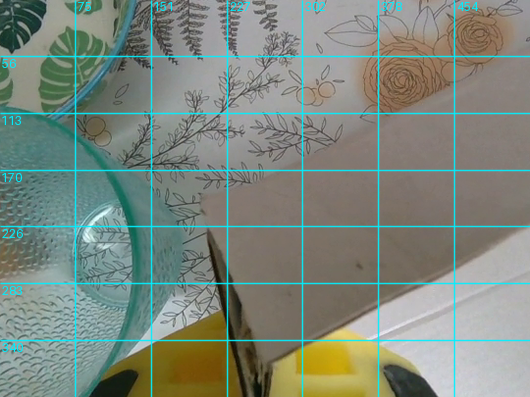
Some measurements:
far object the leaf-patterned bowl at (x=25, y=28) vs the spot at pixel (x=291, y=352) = The leaf-patterned bowl at (x=25, y=28)
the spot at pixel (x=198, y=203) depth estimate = 18.2 cm
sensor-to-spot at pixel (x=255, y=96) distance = 18.6 cm
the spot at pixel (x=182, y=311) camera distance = 17.8 cm
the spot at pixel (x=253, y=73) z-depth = 18.7 cm
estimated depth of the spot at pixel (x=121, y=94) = 18.7 cm
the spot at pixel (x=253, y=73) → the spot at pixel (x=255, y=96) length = 1.2 cm
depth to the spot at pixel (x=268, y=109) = 18.6 cm
